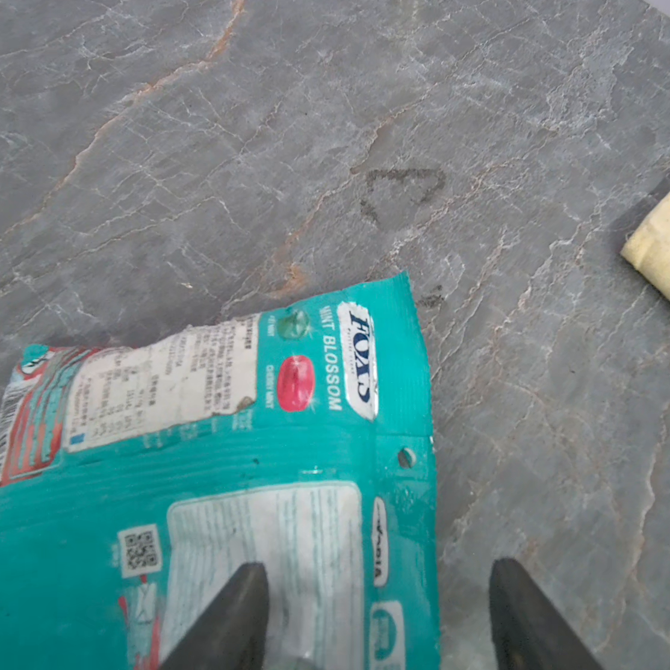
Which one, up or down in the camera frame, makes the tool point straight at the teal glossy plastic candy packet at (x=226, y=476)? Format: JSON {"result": "up"}
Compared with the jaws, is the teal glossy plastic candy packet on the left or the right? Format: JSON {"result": "left"}
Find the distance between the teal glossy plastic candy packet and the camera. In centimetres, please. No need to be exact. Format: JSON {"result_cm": 11}
